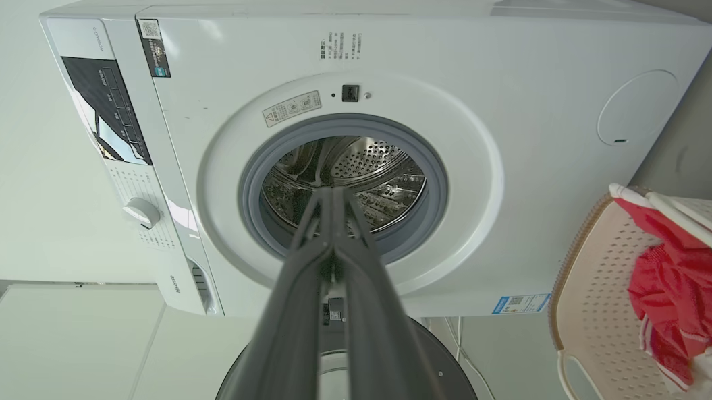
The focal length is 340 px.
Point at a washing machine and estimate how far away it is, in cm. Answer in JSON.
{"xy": [463, 96], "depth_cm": 42.1}
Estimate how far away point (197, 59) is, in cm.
38.9
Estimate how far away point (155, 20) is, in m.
0.36
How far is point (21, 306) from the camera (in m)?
1.68
